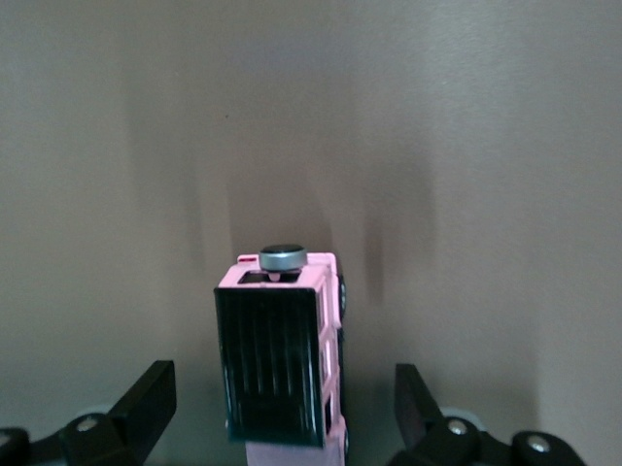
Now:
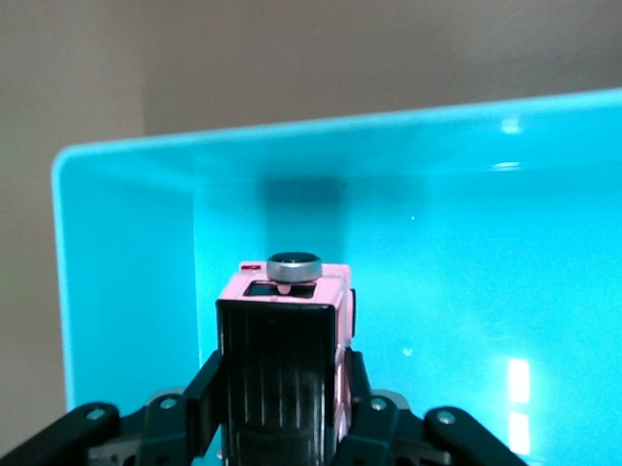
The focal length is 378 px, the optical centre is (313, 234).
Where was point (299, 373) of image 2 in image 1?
moved
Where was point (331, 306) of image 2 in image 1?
moved
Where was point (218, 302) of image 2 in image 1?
moved
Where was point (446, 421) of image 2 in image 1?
on the gripper
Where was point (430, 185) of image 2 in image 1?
out of view
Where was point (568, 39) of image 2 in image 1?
[425, 368]
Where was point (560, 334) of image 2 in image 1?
out of view
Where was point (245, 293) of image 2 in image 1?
moved
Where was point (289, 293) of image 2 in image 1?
moved
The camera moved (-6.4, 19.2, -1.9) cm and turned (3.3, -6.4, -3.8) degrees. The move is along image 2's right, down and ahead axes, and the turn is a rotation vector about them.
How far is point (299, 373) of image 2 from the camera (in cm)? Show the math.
In image 1: it moved, so can't triangulate
Depth ≈ 13.0 cm
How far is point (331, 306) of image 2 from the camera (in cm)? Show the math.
In image 1: it moved, so can't triangulate
Depth ≈ 12.8 cm
